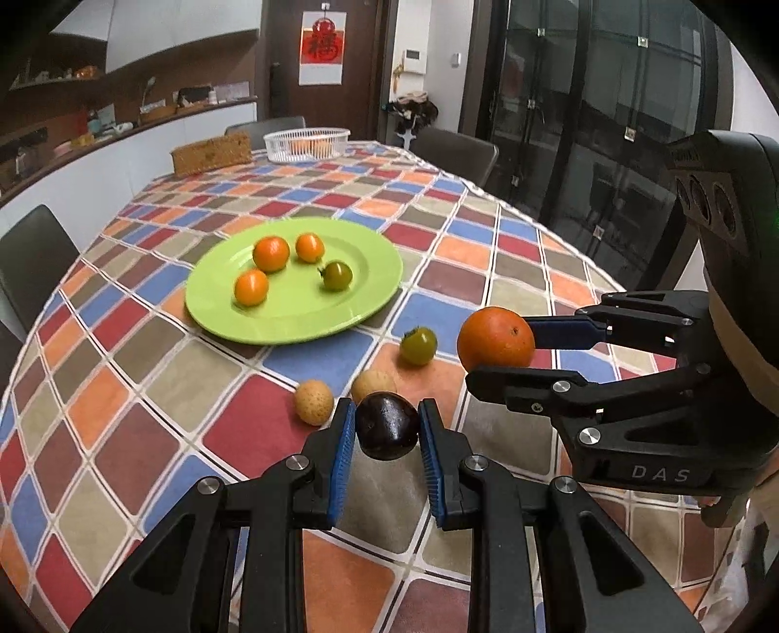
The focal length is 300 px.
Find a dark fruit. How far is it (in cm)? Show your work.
Location: (385, 418)
Opposite edges: (387, 391), (387, 460)
Size in the image = 460 - 391 = 69 px
True size ≈ 2.8 cm
Depth = focal length * true size / size in the image = 300 * 2.8 / 69 = 12.2 cm
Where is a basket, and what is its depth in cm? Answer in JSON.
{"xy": [306, 143], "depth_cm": 65.4}
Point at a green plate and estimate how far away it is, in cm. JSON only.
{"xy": [298, 310], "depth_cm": 25.3}
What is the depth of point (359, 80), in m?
1.747
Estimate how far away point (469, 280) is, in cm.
31.9
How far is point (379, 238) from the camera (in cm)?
32.9
